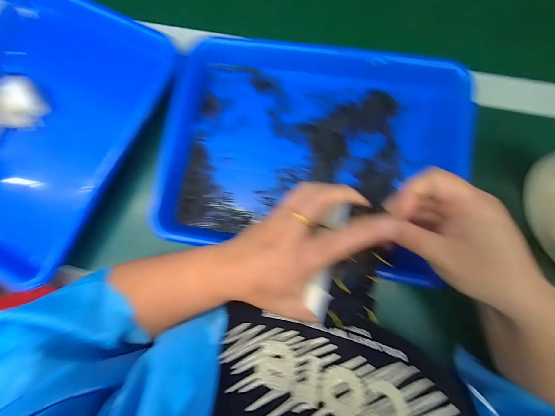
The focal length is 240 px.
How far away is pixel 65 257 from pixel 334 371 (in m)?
0.31

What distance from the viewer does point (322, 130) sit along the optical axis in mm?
284

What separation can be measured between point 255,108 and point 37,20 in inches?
12.76

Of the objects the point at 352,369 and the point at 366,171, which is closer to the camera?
the point at 352,369

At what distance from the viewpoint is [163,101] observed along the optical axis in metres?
0.28

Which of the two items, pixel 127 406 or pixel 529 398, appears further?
pixel 529 398

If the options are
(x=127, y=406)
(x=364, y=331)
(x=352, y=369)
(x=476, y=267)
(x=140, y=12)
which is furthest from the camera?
(x=140, y=12)

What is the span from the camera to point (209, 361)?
0.16 meters

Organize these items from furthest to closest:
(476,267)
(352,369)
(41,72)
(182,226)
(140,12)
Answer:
1. (140,12)
2. (41,72)
3. (182,226)
4. (352,369)
5. (476,267)

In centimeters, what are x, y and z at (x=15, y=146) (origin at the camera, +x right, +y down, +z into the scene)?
(-36.3, -8.5, 32.7)

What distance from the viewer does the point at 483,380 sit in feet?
0.70

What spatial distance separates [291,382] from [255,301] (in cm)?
6.1

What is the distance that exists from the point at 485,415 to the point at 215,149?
33.9cm

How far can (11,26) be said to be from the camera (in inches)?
12.00

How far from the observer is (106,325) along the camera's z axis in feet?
0.65

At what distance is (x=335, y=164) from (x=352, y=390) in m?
0.21

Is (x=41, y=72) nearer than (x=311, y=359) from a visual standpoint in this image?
No

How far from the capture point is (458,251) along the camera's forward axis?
166 mm

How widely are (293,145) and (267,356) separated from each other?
22.0cm

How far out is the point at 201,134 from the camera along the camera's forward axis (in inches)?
11.33

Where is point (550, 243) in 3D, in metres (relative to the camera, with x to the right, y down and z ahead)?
(0.284, 0.037, 0.246)

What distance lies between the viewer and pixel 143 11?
434mm

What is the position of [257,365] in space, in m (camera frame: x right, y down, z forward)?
(-0.015, 0.112, 0.168)
